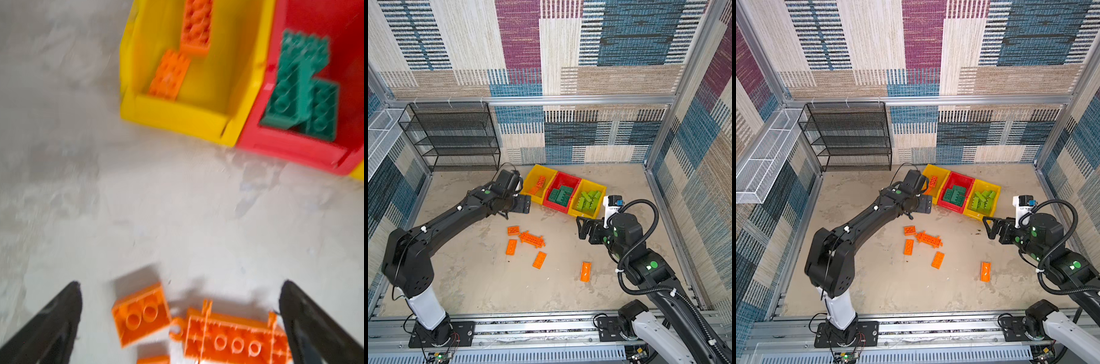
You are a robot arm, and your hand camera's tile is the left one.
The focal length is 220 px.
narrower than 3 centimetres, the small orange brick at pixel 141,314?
no
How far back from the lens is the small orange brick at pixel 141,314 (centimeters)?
20.4 centimetres
